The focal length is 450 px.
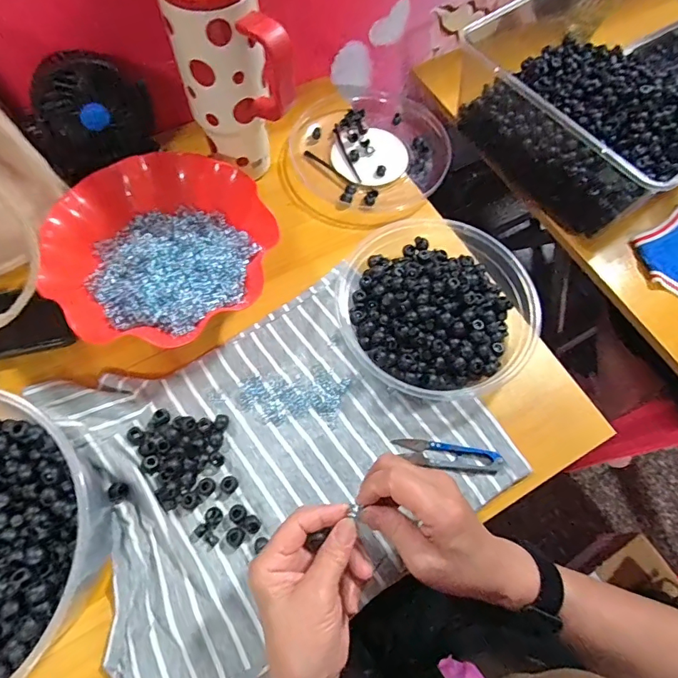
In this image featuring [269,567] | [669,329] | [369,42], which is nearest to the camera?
[269,567]

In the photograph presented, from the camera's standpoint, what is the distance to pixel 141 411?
43.4 centimetres

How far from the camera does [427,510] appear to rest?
312 mm

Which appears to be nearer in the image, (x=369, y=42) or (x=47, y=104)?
(x=47, y=104)

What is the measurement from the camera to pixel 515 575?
1.077 ft

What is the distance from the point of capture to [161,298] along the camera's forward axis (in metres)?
0.433

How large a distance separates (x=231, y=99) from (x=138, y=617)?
47.8 centimetres

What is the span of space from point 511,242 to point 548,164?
26.59 inches

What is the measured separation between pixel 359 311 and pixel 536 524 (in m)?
0.710

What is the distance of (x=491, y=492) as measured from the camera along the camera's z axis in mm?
418

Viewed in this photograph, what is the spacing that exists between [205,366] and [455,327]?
25.5 centimetres

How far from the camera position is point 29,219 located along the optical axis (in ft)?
1.449

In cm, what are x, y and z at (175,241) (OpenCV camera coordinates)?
(-16.9, -10.1, 46.5)

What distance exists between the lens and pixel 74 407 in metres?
0.427

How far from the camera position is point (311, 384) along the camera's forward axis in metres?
0.453

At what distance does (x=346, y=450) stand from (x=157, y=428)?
0.180m

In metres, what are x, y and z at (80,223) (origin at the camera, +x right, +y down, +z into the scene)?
(-0.275, -0.123, 0.479)

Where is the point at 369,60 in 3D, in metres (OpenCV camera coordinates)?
(0.045, -0.415, 0.670)

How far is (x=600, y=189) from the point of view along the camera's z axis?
524 millimetres

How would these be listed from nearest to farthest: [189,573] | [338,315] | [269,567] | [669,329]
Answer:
[269,567], [189,573], [338,315], [669,329]

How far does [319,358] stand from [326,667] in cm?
26.1

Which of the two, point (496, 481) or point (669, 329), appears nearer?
point (496, 481)

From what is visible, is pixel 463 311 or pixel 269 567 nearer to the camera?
pixel 269 567
